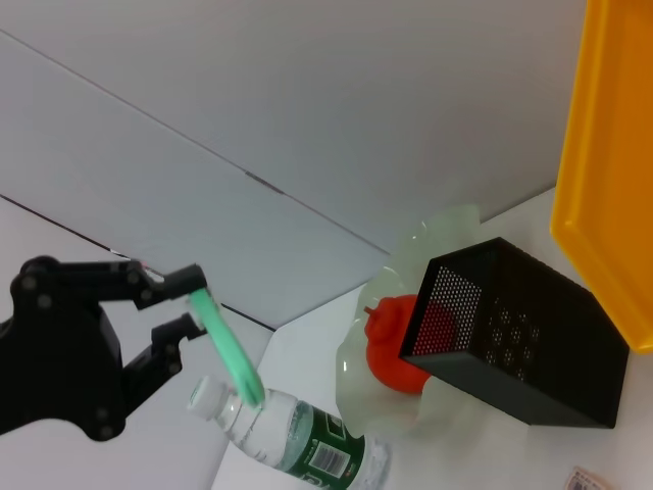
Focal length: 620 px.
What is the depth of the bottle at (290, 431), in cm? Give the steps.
Real span ≈ 5.7 cm
Edge pixels: (274, 466), (305, 402)
Apparent span = √((305 − 274)² + (466 − 402)²) = 71 px
Distance = focal length × real span ÷ apparent span = 620 × 5.7 ÷ 71 = 49.8 cm
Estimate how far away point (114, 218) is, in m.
0.88
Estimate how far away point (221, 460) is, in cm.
96.7
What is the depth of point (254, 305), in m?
1.00
